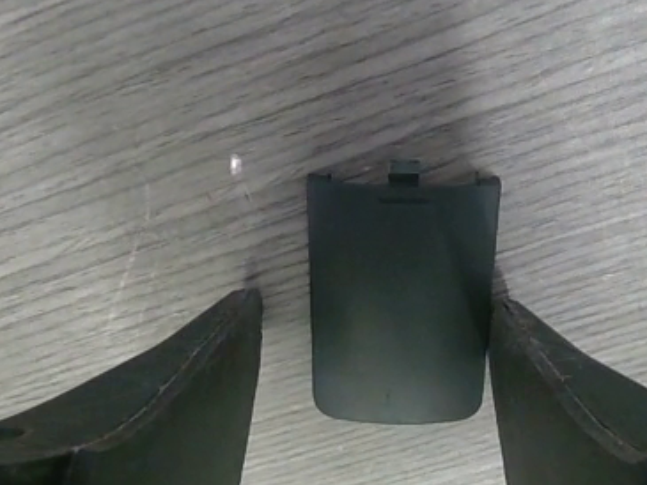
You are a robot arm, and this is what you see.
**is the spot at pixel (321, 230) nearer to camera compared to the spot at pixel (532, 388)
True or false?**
false

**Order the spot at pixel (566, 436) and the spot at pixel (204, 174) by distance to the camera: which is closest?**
the spot at pixel (566, 436)

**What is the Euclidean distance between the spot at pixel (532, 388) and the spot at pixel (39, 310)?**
4.3 inches

